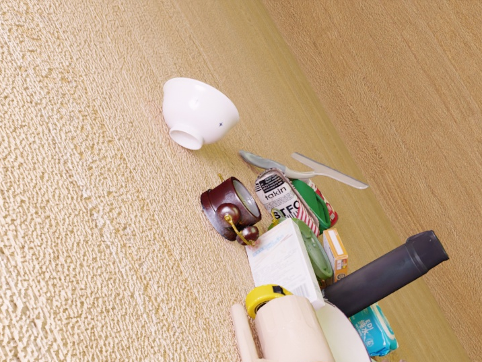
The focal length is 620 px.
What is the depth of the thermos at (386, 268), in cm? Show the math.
Opposite edges: (333, 305), (439, 241)
True size across the view: about 21.9 cm
Apparent size = sqrt((439 - 333)^2 + (305 - 241)^2) = 124 px
Distance from the camera = focal length * true size / apparent size = 620 * 21.9 / 124 = 109.5 cm
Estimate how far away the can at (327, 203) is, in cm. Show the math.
Opposite edges: (307, 179), (336, 223)
True size across the view: about 12.3 cm
Apparent size = sqrt((336 - 307)^2 + (223 - 179)^2) = 53 px
Distance from the camera = focal length * true size / apparent size = 620 * 12.3 / 53 = 143.9 cm
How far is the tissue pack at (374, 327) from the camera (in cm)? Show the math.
Opposite edges: (363, 309), (387, 354)
True size across the view: about 10.3 cm
Apparent size = sqrt((387 - 363)^2 + (354 - 309)^2) = 51 px
Distance from the camera = focal length * true size / apparent size = 620 * 10.3 / 51 = 125.2 cm
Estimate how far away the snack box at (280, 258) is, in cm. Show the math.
Opposite edges: (285, 219), (317, 309)
True size across the view: about 13.5 cm
Apparent size = sqrt((317 - 285)^2 + (309 - 219)^2) = 96 px
Distance from the camera = focal length * true size / apparent size = 620 * 13.5 / 96 = 87.2 cm
